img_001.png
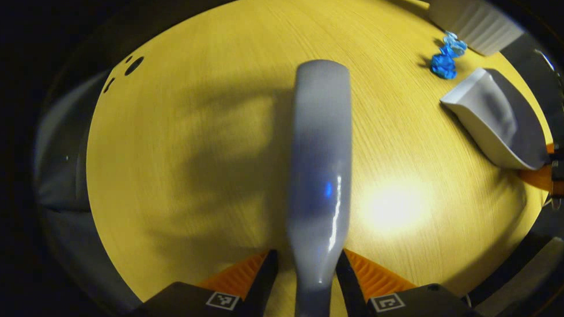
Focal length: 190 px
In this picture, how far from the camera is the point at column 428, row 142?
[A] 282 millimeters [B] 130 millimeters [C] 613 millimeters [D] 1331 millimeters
[B] 130 millimeters

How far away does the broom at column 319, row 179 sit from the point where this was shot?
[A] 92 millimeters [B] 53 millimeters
[A] 92 millimeters

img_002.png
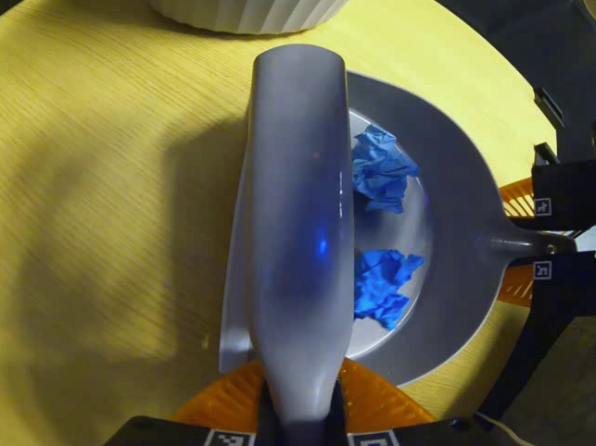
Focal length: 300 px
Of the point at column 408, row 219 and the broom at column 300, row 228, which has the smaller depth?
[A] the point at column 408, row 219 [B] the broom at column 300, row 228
[B] the broom at column 300, row 228

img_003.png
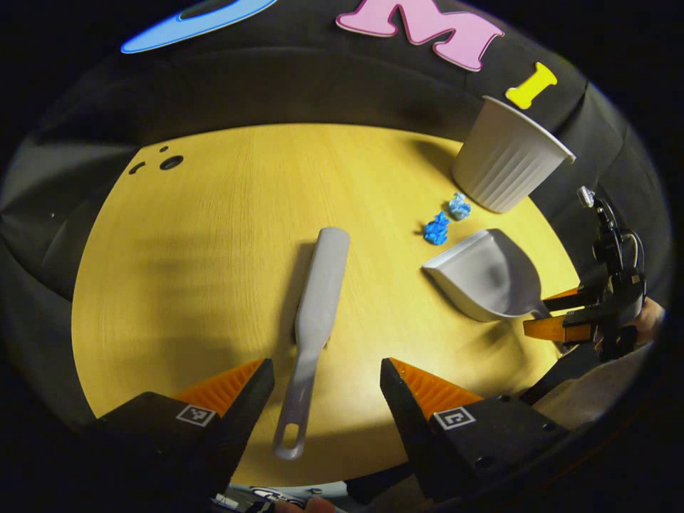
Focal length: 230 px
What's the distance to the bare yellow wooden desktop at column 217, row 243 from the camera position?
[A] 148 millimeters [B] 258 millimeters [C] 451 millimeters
[B] 258 millimeters

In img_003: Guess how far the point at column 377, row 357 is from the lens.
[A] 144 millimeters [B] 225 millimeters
[B] 225 millimeters

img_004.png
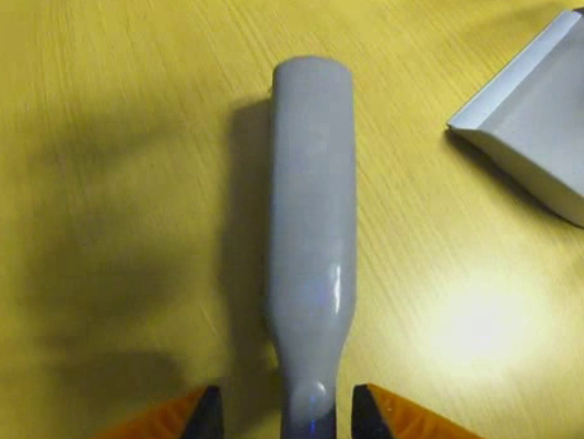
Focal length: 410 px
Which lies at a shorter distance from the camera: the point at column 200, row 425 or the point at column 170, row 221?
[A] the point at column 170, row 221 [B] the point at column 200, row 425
[B] the point at column 200, row 425

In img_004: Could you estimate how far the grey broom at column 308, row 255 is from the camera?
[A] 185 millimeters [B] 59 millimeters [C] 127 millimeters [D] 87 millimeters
[C] 127 millimeters

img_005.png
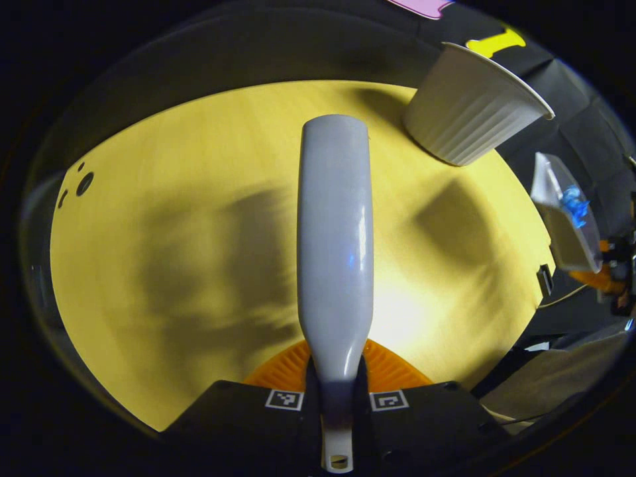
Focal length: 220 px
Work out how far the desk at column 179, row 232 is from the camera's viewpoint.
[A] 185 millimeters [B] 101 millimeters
[A] 185 millimeters

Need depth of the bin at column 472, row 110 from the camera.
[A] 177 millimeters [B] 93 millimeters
[A] 177 millimeters

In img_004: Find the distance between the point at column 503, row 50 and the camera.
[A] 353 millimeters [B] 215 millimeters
[B] 215 millimeters

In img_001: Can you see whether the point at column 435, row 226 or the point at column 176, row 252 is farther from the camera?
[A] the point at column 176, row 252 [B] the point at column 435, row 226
[A] the point at column 176, row 252

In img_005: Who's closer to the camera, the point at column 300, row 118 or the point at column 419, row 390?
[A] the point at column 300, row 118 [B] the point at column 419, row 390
[B] the point at column 419, row 390

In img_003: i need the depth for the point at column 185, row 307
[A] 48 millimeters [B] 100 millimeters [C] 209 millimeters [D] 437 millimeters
[C] 209 millimeters

